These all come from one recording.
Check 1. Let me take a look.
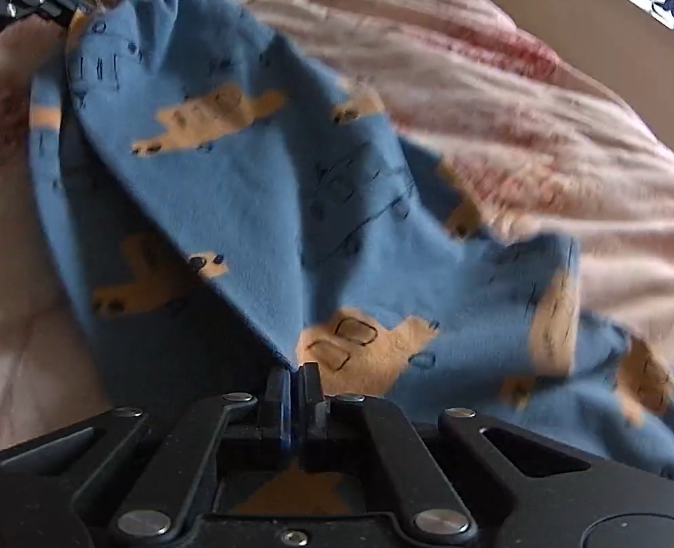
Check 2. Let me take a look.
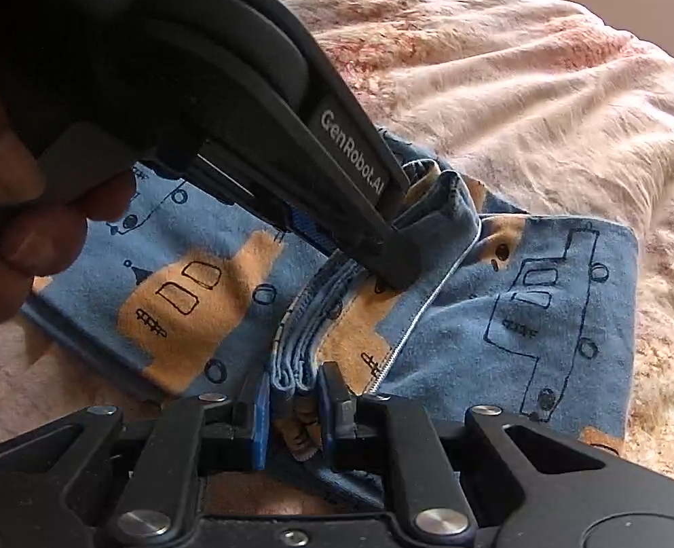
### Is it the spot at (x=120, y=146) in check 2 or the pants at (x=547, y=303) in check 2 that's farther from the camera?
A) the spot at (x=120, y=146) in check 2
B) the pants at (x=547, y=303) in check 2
B) the pants at (x=547, y=303) in check 2

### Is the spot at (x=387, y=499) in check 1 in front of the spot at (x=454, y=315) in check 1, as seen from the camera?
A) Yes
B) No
A) Yes

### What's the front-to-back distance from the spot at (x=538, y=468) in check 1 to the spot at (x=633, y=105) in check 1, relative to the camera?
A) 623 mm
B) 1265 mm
B) 1265 mm

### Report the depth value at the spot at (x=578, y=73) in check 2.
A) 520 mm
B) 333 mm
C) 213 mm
B) 333 mm

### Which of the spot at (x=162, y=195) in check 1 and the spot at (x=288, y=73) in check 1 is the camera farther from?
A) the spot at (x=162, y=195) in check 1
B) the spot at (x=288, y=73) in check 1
B) the spot at (x=288, y=73) in check 1

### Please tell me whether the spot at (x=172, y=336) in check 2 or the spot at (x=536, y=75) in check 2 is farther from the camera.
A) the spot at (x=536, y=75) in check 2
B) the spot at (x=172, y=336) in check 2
A) the spot at (x=536, y=75) in check 2

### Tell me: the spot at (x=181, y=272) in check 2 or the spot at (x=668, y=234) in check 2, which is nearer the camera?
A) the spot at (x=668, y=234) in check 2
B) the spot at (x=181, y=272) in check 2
B) the spot at (x=181, y=272) in check 2

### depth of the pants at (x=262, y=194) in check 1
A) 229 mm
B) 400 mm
A) 229 mm

